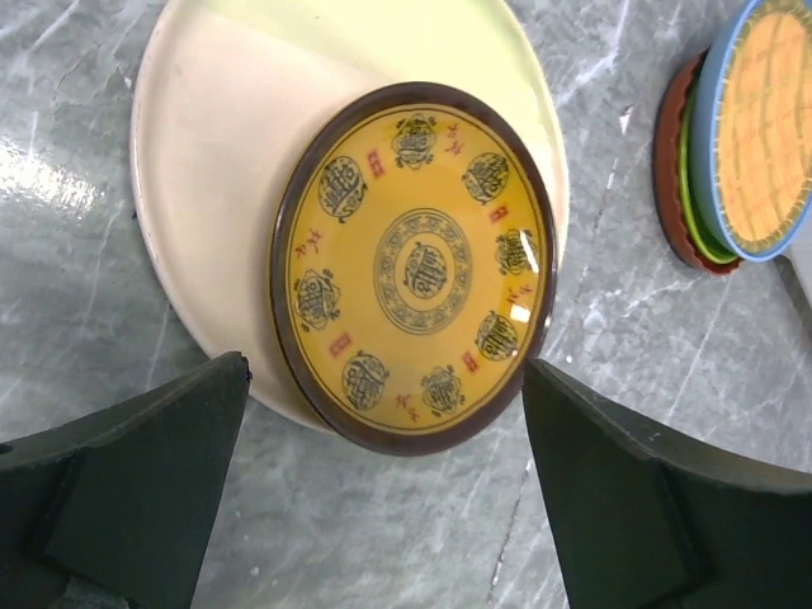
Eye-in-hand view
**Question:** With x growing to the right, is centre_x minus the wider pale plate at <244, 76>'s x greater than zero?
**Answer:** Yes

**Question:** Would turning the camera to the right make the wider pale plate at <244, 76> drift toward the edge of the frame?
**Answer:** Yes

